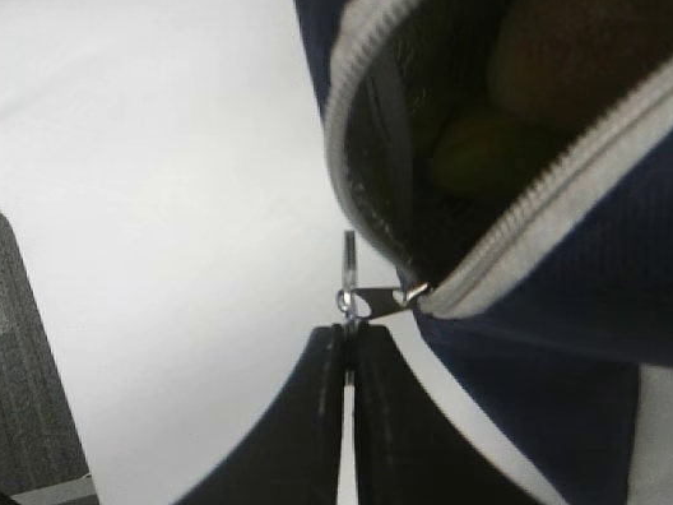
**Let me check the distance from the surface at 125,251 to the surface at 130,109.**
9.0 centimetres

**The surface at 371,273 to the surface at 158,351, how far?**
10.3 centimetres

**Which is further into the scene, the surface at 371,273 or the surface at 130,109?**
The surface at 130,109

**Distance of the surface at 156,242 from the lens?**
31.4 centimetres

